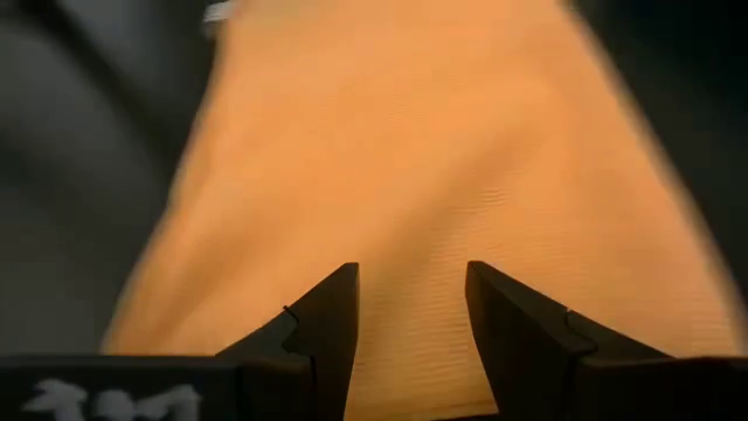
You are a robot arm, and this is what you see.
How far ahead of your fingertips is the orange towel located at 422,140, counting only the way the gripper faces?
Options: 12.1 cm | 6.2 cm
6.2 cm
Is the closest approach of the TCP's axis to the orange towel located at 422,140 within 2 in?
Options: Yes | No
Yes
